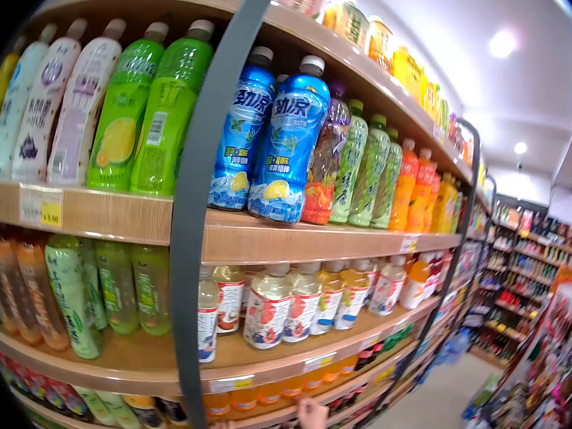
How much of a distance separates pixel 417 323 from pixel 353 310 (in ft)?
2.056

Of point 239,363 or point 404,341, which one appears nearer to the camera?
point 239,363

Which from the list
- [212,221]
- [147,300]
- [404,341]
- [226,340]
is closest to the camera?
[212,221]

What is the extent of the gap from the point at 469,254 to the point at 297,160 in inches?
52.28

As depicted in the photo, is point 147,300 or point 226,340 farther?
point 226,340

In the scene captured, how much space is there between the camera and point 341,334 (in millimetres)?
445

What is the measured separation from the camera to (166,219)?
6.97 inches

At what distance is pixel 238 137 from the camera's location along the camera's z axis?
0.227 metres

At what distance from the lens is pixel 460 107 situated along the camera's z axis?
1283 millimetres

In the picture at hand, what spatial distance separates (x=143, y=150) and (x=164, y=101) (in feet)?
0.165

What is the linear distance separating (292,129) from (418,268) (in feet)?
1.918

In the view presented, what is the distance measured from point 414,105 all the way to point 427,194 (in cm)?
23.4

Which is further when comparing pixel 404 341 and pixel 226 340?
pixel 404 341

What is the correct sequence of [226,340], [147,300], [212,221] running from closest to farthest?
[212,221] → [147,300] → [226,340]

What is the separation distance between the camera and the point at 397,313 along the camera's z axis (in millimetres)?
547

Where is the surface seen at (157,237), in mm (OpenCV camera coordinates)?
(-118, 20, 175)

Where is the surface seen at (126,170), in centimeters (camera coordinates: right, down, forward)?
(-16.9, -4.7, 18.5)

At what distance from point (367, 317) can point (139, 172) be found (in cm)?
61.4

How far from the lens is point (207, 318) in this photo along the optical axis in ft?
0.837

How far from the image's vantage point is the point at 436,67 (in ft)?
3.245

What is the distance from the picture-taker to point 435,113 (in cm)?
40.4

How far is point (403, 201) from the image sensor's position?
434mm

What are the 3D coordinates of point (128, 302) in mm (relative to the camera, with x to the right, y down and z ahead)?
(-254, 137, 265)
